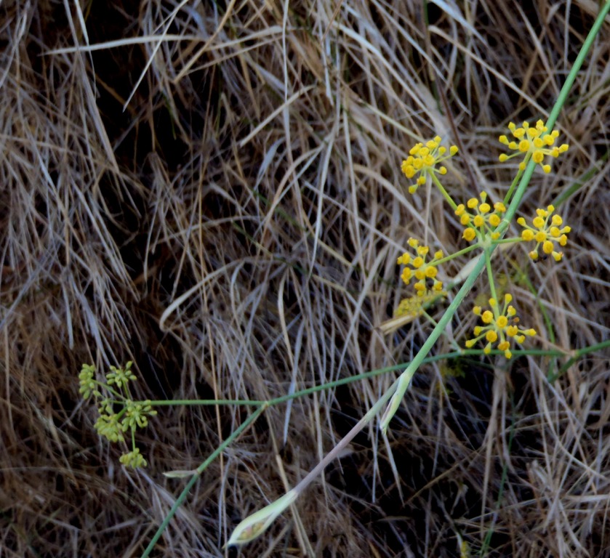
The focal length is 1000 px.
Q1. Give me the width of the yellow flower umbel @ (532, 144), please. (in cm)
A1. About 1.8 cm.

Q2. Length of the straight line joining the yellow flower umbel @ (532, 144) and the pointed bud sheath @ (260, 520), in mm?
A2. About 120 mm.

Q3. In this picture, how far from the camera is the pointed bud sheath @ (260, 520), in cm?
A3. About 24.7 cm.

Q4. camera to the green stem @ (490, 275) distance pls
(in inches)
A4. About 10.2 in.

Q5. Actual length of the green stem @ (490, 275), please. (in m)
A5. About 0.018 m.

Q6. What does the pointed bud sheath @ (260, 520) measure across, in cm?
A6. About 0.5 cm.

